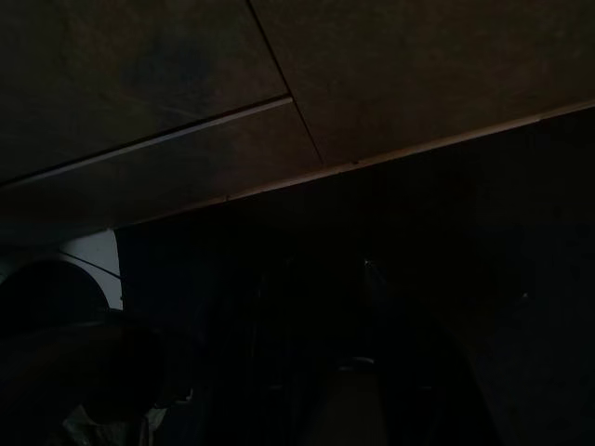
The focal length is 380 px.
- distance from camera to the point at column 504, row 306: 52 cm.
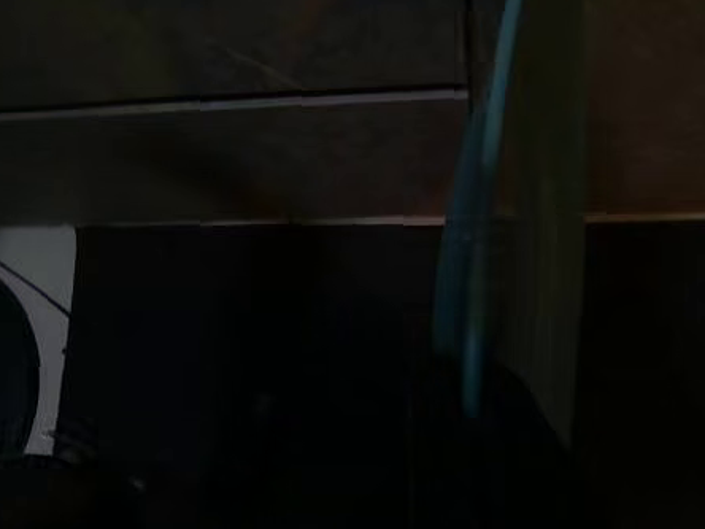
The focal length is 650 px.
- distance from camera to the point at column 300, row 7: 29 cm.
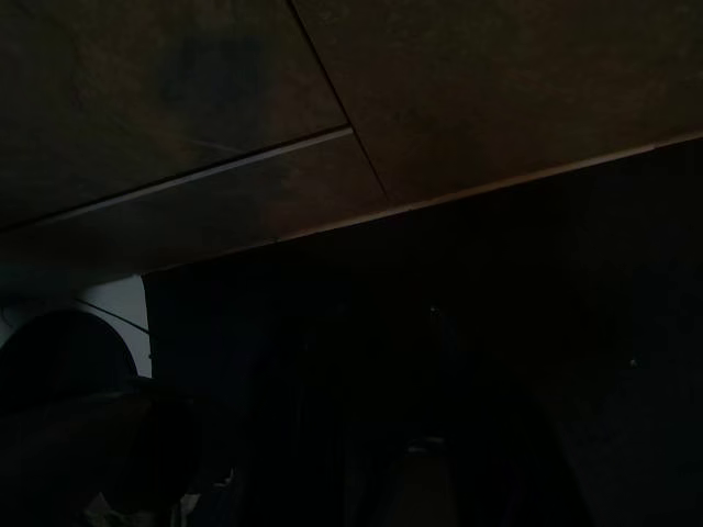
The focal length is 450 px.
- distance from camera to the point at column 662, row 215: 53 cm.
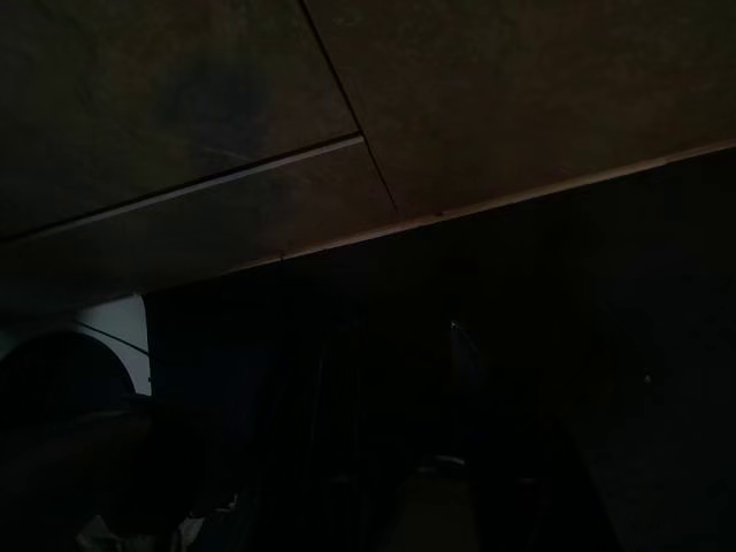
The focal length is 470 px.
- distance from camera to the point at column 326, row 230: 58 cm.
